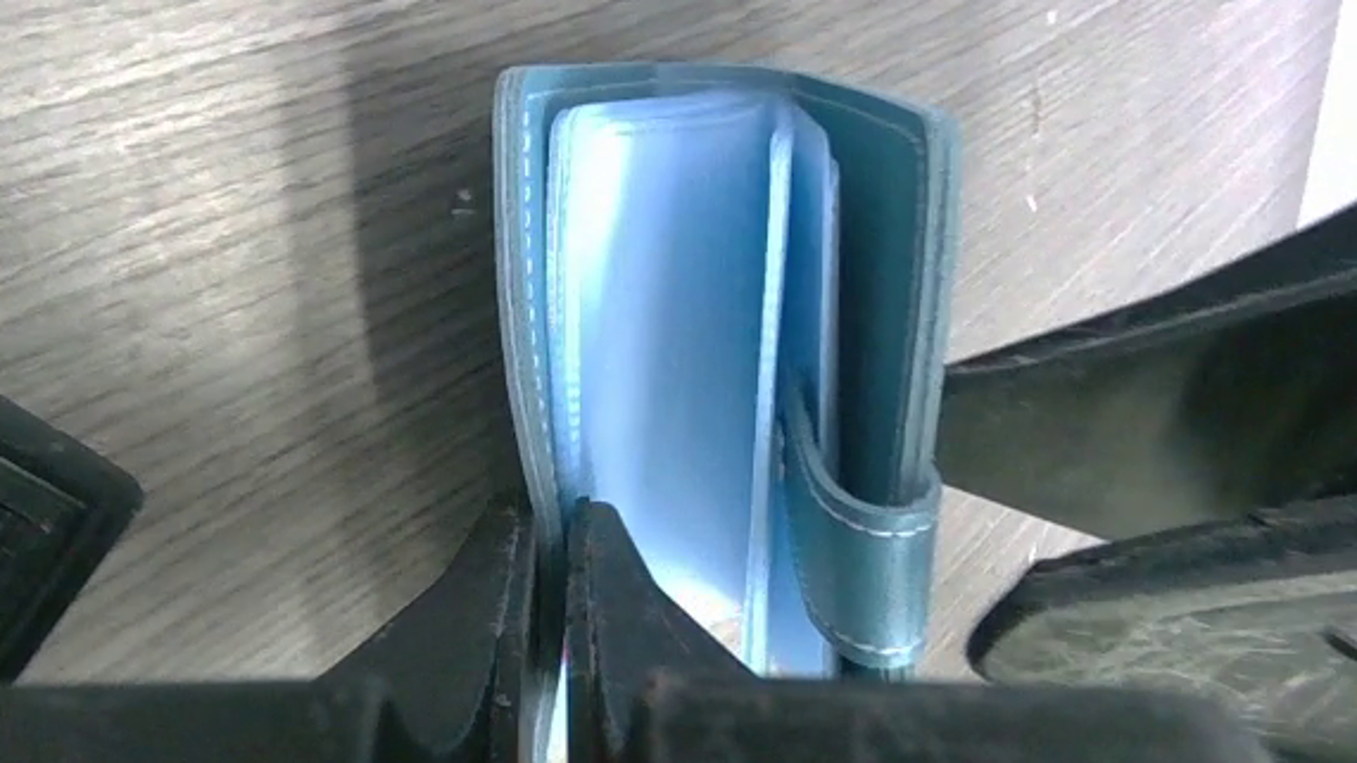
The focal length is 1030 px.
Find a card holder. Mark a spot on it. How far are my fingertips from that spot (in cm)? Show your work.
Where the fingertips would meet: pixel (541, 514), depth ~ 14.9 cm
Card holder: pixel (721, 193), depth ~ 14.1 cm
Ahead = object depth - fingertip depth = 14.1 - 14.9 = -0.8 cm
Right of the fingertips ~ 2.5 cm
Down from the fingertips ~ -4.5 cm
Straight-line distance = sqrt(ahead**2 + right**2 + down**2) = sqrt((-0.8)**2 + 2.5**2 + (-4.5)**2) = 5.2 cm
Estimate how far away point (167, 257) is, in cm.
12.0
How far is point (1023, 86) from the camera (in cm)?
27.5
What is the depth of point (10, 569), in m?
0.095
